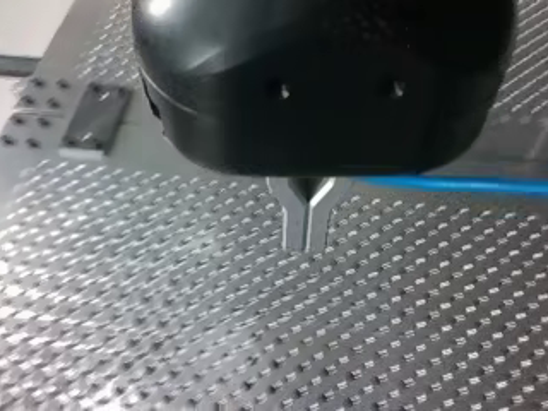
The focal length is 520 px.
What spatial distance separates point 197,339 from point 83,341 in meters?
0.10

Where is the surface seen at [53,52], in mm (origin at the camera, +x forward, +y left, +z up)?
(634, 266, 185)

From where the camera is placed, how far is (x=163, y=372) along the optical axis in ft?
1.36

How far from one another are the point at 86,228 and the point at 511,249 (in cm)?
38.9

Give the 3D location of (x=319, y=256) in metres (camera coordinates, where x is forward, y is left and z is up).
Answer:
(0.468, -0.041, -0.046)

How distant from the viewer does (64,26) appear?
25.97 inches

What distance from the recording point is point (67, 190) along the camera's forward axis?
0.52 metres

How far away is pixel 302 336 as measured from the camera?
0.43m

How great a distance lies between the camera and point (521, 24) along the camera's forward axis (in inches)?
24.89

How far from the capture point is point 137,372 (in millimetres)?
414

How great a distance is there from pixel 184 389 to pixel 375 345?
15.8cm

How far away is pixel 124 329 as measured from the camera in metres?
0.43

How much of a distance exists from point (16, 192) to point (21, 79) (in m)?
0.22

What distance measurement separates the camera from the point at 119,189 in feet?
1.70

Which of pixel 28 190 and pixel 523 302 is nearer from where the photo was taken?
pixel 523 302

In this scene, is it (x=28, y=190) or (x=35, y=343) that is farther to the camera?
(x=28, y=190)

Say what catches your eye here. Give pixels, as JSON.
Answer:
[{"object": "cable", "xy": [494, 185]}]
